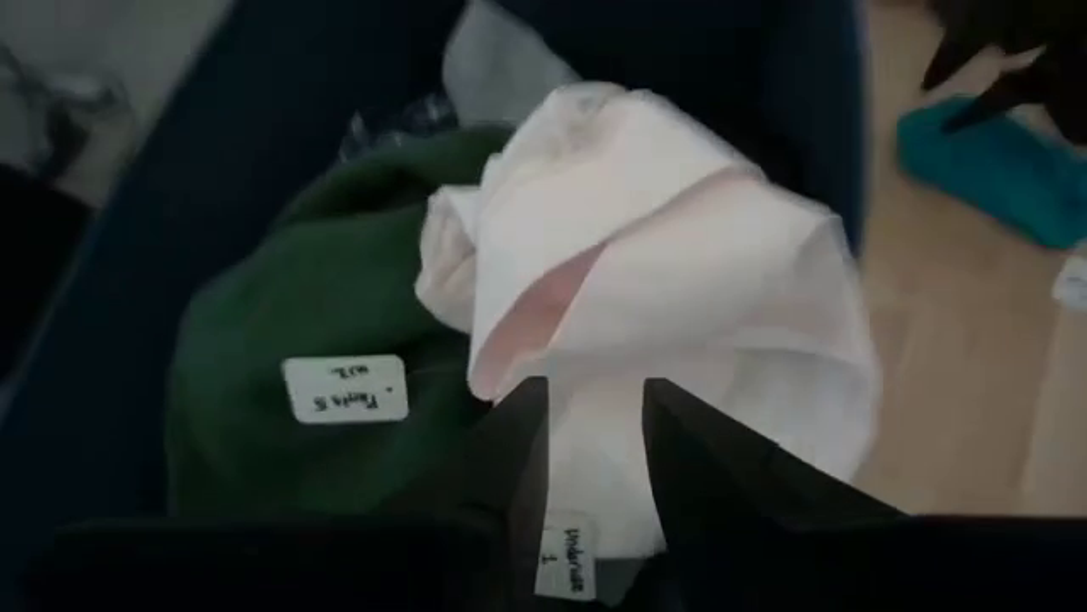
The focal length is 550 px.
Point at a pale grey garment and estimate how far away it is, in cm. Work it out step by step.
Pixel: (503, 70)
Endpoints: (454, 108), (533, 32)
Size in the image = √((533 - 454)² + (108 - 32)²) = 110 px
Real size ≈ 6.7 cm
Distance = focal length · real size / size in the image = 550 · 6.7 / 110 = 33.5 cm
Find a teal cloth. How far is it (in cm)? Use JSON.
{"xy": [1006, 169], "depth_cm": 40.7}
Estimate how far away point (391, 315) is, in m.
0.23
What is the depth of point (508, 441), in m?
0.08
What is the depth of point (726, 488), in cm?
6.8
